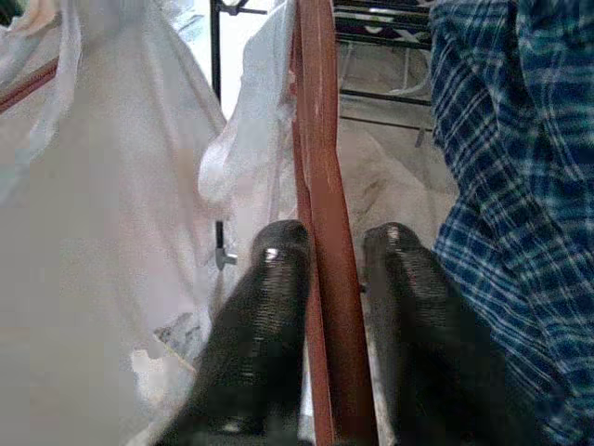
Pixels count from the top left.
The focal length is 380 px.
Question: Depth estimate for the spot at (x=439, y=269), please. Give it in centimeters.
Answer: 7.5 cm

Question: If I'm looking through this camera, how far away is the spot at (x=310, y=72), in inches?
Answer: 5.1 in

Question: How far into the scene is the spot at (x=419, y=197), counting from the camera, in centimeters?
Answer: 107.4 cm

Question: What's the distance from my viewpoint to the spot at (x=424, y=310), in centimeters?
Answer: 6.4 cm

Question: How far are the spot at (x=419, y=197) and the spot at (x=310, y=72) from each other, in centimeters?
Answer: 100.6 cm

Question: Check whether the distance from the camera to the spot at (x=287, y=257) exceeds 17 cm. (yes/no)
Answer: no

